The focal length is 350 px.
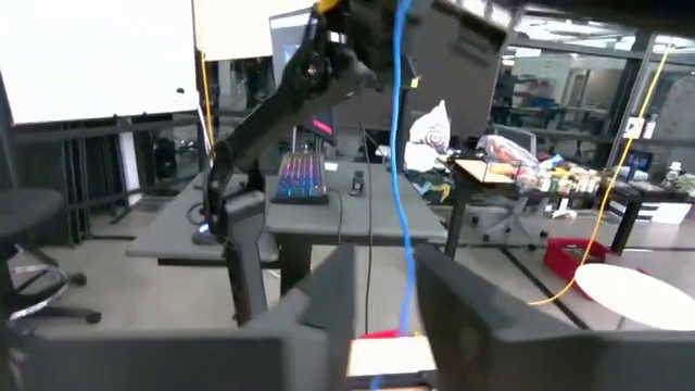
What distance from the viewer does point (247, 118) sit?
1.415 feet

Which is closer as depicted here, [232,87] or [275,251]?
[275,251]

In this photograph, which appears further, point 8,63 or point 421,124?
point 421,124

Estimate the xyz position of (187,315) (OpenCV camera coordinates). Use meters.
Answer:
(-0.903, 0.644, 1.886)

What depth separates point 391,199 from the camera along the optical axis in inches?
42.06

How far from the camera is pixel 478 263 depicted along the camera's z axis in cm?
274.7

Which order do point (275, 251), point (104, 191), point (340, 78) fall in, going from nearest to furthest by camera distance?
point (340, 78)
point (275, 251)
point (104, 191)

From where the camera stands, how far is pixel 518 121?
11.843 feet

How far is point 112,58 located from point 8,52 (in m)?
0.507

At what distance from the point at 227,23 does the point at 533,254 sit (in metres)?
3.162

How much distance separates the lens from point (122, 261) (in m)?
2.302

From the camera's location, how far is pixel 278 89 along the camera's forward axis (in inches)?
15.37

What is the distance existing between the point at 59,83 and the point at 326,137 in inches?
81.00

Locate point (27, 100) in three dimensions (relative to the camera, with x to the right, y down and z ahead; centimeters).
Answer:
(-181.3, -53.3, 192.7)

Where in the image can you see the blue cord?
[407,244]

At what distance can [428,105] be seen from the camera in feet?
10.329

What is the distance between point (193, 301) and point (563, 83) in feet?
12.485

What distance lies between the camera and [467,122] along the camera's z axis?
3.269 metres
